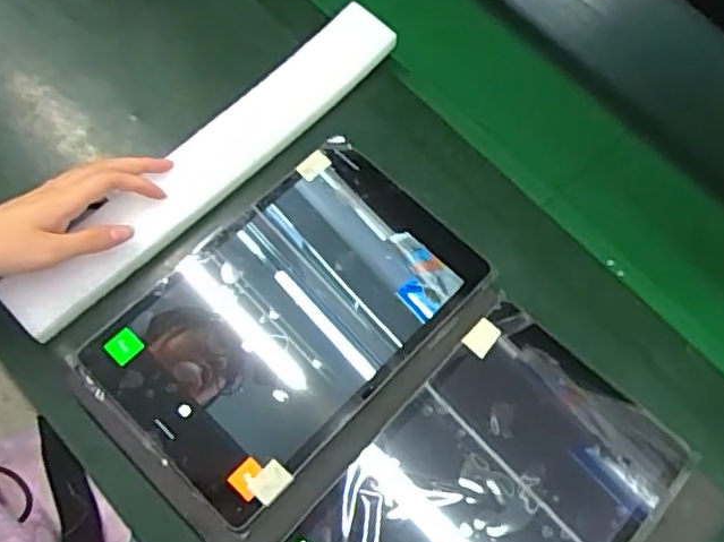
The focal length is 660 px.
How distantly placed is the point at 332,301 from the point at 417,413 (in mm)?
102

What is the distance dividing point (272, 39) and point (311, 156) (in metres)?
0.146

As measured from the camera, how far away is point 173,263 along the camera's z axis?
494 millimetres

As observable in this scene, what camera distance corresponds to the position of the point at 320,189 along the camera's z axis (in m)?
0.519

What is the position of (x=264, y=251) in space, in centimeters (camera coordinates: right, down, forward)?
(-7.2, -1.4, 49.5)

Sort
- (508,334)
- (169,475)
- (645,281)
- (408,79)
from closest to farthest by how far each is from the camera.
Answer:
(169,475), (508,334), (645,281), (408,79)

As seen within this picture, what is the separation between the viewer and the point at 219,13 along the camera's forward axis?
61.1 centimetres

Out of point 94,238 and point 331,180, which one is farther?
point 331,180

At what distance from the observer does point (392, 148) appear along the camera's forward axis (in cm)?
56.7

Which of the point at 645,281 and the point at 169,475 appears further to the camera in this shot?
the point at 645,281

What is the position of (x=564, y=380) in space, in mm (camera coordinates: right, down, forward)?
(144, 78, 464)

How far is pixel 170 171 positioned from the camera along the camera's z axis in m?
0.526

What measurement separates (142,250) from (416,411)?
0.767 feet

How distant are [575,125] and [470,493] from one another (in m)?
0.352

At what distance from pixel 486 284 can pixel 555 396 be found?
0.318 feet

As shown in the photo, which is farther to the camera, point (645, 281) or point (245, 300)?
point (645, 281)

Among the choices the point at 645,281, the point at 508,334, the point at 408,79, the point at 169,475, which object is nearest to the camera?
the point at 169,475

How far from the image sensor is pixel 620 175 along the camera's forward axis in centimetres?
58.8

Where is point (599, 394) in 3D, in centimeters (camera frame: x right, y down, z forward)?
(16.7, 8.7, 45.8)

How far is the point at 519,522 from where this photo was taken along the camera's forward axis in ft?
1.398

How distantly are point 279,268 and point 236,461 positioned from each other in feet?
0.459

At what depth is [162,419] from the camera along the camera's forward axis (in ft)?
1.439

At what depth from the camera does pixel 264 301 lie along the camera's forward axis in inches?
19.03
